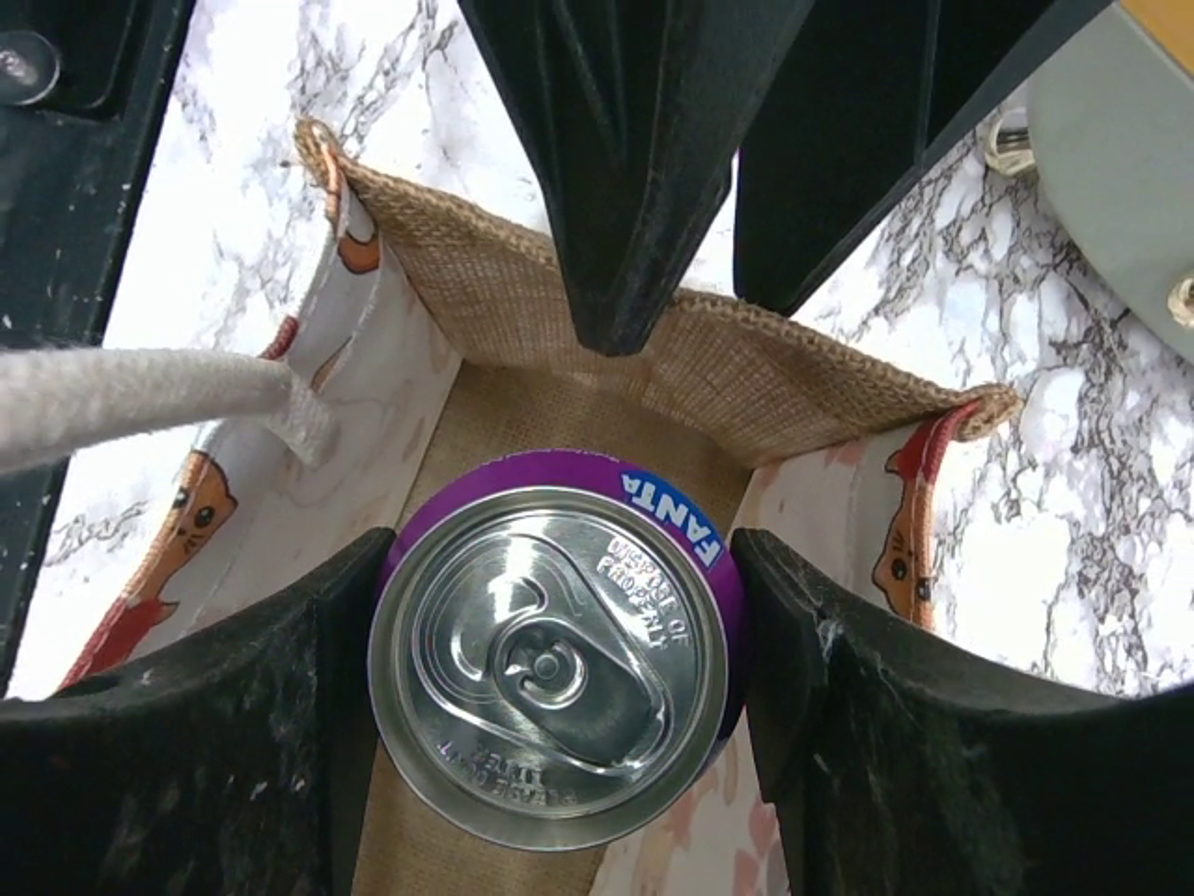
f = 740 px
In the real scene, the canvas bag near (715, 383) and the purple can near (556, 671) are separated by 10.1 cm, point to point.
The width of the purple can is 5.5 cm.
